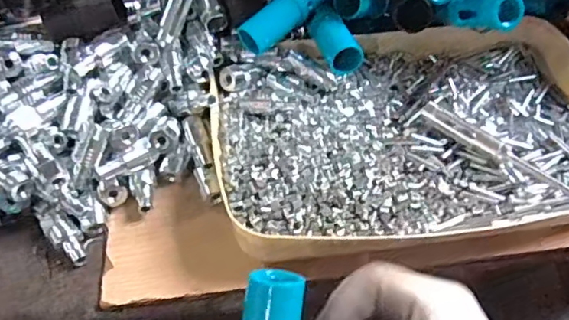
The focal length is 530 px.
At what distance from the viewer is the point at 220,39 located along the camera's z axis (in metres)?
0.481

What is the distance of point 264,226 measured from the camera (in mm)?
377

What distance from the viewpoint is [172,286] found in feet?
1.303

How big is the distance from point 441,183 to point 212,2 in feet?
0.853

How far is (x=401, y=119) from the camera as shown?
1.474 ft

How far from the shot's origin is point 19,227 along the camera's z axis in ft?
1.438

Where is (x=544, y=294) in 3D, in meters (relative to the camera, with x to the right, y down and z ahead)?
(0.256, 0.132, 0.509)

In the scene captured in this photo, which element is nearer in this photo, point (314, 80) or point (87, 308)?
point (87, 308)

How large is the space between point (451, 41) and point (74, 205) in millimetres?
393

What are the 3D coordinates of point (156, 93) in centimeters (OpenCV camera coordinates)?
(-10.9, -5.7, 46.0)

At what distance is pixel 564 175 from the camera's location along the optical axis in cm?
41.6

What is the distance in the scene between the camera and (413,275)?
10.99 inches

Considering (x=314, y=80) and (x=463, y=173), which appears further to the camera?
(x=314, y=80)

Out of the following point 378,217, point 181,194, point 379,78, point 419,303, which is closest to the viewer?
point 419,303

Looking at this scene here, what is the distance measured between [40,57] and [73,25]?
38 millimetres

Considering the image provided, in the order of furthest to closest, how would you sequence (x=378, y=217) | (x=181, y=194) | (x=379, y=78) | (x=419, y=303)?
1. (x=379, y=78)
2. (x=181, y=194)
3. (x=378, y=217)
4. (x=419, y=303)

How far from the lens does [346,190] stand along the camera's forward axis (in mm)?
396

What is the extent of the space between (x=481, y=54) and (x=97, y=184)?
15.35 inches

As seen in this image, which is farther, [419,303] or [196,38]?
[196,38]

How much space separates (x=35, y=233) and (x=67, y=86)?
0.121 meters

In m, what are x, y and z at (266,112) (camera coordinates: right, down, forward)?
(-0.015, -0.041, 0.461)

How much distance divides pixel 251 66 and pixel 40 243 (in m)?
0.232

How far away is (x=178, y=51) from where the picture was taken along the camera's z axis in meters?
0.479
